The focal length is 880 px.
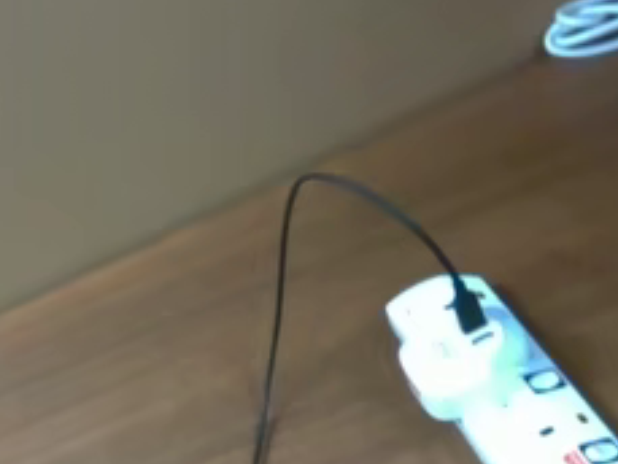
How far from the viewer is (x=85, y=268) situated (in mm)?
744

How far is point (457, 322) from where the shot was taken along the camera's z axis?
1.730 feet

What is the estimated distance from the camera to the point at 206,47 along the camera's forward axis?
655 mm

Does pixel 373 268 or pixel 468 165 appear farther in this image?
pixel 468 165

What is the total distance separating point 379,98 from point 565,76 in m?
0.14

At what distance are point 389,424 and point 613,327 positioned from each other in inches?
5.78

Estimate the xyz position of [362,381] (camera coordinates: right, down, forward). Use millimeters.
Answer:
(34, 99, 589)

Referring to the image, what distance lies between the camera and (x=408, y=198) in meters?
0.69

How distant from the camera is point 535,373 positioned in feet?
1.75

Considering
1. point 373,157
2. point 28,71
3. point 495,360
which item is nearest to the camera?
point 495,360

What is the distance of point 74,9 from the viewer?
0.60 meters

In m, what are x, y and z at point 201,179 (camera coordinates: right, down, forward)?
(-0.091, -0.044, 0.727)

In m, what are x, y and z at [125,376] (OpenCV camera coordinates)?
(-0.139, 0.109, 0.648)

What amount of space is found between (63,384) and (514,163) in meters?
0.38

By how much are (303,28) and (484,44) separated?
157 millimetres

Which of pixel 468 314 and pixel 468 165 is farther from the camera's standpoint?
pixel 468 165

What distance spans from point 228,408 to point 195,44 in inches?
10.51

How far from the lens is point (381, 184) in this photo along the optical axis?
0.71m

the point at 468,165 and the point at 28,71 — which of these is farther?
the point at 468,165

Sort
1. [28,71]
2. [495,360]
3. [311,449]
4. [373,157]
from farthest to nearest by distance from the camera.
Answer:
[373,157] > [28,71] > [311,449] > [495,360]

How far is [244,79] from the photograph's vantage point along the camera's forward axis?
683mm

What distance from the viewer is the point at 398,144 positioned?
2.422ft

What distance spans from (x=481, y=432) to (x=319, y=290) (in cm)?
18.0
